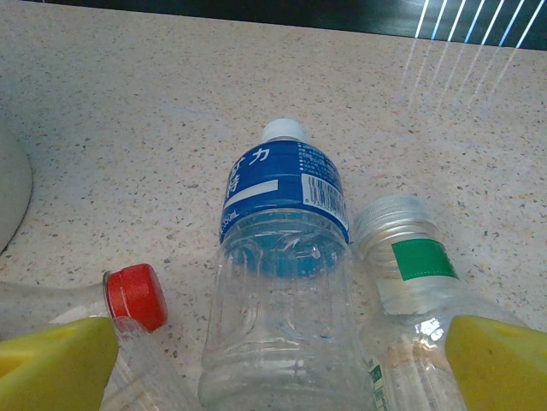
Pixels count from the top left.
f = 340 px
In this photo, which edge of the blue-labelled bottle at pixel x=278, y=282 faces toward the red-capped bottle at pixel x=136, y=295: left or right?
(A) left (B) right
(A)
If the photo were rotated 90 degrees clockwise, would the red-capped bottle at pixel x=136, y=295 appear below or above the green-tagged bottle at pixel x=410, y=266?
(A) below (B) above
(B)
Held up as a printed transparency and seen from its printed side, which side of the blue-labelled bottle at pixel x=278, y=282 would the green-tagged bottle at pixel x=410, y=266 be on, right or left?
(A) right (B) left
(A)
